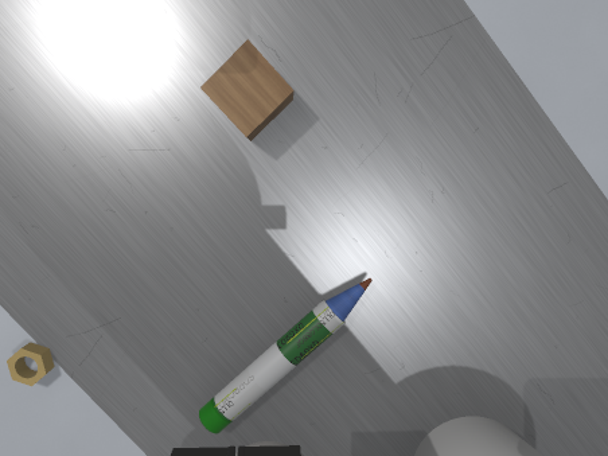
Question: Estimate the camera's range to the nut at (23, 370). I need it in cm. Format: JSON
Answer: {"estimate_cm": 21.5}

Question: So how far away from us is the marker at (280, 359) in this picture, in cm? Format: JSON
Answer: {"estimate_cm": 20.8}

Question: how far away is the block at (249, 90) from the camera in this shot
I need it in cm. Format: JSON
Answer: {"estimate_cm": 18.4}

